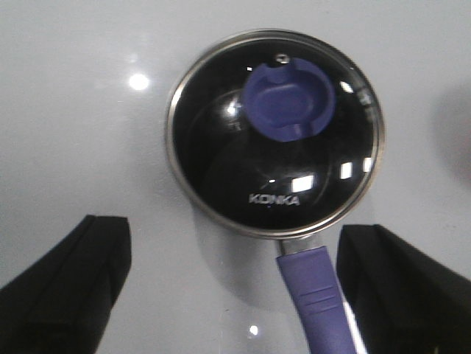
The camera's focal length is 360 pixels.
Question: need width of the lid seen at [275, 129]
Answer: 16.6 centimeters.

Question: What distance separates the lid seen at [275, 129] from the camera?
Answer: 23.3 centimeters.

